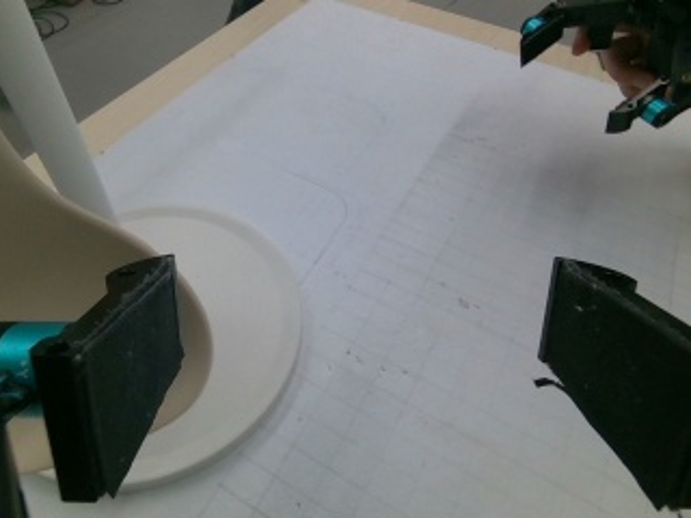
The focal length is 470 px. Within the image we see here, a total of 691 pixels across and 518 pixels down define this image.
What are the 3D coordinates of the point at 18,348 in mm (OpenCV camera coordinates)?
(-50, 14, 68)

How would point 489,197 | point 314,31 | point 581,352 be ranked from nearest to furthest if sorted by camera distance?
point 581,352, point 489,197, point 314,31

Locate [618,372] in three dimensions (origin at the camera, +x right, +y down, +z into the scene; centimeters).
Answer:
(4.6, 1.9, 8.2)

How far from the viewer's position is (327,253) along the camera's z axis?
14.42 inches

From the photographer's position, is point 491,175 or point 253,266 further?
point 491,175

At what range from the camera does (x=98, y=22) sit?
6.010ft

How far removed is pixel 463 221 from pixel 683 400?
34.3 cm

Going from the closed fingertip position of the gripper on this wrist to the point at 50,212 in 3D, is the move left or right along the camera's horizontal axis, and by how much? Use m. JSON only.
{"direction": "left", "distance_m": 0.098}

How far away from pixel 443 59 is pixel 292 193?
29.6 centimetres

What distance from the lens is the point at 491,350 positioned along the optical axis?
12.89 inches

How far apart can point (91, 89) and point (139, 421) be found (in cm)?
179.8

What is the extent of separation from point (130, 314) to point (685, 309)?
0.413m

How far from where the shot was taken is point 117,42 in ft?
5.740

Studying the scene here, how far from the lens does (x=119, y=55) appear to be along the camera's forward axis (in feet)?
5.558

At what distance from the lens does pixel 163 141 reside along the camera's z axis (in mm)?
433

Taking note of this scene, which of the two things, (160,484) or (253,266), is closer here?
(160,484)

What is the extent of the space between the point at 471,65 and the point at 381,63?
10.9cm

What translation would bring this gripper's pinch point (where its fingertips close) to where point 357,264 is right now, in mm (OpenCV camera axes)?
(6, -3, 248)

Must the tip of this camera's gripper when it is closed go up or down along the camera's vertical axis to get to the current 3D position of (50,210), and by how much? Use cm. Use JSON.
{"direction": "up", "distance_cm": 2.3}

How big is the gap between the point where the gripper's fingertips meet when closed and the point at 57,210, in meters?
0.104

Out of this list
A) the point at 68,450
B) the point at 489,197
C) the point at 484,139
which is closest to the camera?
the point at 68,450

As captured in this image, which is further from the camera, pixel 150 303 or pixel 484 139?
pixel 484 139

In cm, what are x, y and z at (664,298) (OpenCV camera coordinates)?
(24.2, 3.0, 37.1)

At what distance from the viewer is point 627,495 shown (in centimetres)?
27.7

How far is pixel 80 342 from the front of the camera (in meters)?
0.063

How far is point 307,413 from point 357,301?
9.0 cm

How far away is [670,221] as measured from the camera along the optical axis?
427mm
